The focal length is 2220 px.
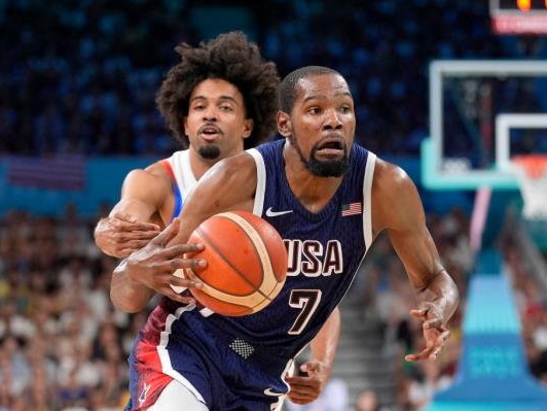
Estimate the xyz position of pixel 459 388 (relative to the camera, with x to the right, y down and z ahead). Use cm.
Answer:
(193, 190, 2307)

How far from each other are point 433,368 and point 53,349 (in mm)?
4398

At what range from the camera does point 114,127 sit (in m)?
32.9

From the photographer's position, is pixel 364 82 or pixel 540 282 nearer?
pixel 540 282

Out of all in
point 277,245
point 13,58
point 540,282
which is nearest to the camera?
point 277,245

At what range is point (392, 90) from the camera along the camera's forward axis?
115ft

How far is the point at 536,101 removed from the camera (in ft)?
75.7

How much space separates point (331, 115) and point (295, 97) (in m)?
0.32

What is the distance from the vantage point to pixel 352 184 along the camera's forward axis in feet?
29.1

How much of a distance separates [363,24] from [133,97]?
20.9 ft

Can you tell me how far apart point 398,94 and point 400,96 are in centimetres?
8

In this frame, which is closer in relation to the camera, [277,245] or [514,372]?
[277,245]

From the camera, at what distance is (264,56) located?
120 feet

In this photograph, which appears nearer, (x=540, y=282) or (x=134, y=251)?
(x=134, y=251)

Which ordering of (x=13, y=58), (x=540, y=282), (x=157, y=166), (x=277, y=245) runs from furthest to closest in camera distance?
(x=13, y=58) > (x=540, y=282) > (x=157, y=166) > (x=277, y=245)

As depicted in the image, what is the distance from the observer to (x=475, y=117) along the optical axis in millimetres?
23320

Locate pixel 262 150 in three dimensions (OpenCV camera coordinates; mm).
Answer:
(-44, -220, 8969)

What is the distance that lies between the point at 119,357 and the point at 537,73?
585 centimetres

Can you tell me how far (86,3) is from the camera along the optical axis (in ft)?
128

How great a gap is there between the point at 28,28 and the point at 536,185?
16.2m

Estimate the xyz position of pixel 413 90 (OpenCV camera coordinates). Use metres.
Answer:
(2.23, -1.83, 35.24)

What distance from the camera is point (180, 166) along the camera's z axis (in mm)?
10689

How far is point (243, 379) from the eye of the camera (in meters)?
8.99
